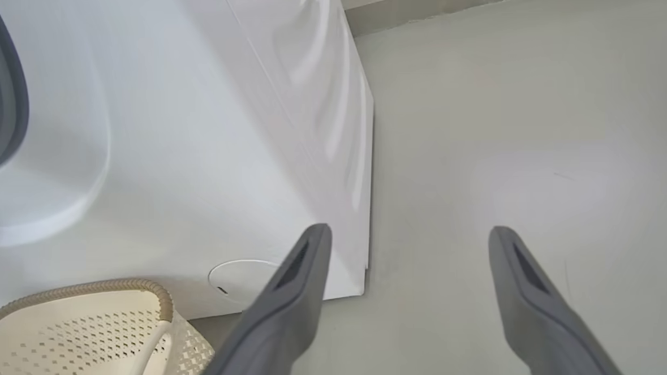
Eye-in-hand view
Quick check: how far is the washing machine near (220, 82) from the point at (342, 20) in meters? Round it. approximately 0.38 metres
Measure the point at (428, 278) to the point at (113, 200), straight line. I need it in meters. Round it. approximately 0.32 metres
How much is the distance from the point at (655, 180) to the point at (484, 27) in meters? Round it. approximately 0.51 metres
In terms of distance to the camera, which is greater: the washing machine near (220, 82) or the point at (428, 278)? the point at (428, 278)
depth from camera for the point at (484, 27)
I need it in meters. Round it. approximately 0.80 metres
